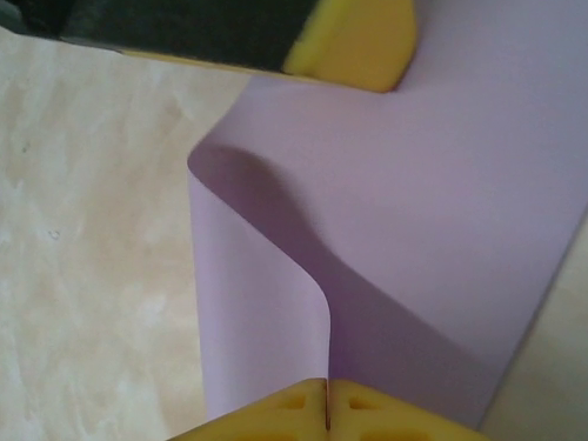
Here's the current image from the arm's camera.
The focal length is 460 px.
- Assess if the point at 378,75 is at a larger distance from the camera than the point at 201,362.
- No
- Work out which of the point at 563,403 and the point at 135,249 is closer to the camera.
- The point at 563,403
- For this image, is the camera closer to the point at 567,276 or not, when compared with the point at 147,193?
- Yes
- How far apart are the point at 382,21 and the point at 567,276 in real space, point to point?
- Around 6.1cm
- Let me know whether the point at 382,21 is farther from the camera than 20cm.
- No
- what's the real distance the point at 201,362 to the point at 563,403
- Around 9.0cm
